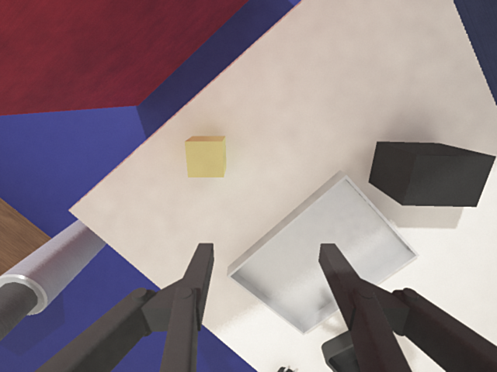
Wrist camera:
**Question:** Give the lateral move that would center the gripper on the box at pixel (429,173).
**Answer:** Right by 199 mm.

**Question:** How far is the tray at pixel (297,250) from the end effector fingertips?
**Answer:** 312 mm.

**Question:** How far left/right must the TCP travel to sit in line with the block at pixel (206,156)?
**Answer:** Left by 61 mm.

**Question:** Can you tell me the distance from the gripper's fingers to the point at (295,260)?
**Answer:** 324 mm.

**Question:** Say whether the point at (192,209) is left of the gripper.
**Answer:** Yes.

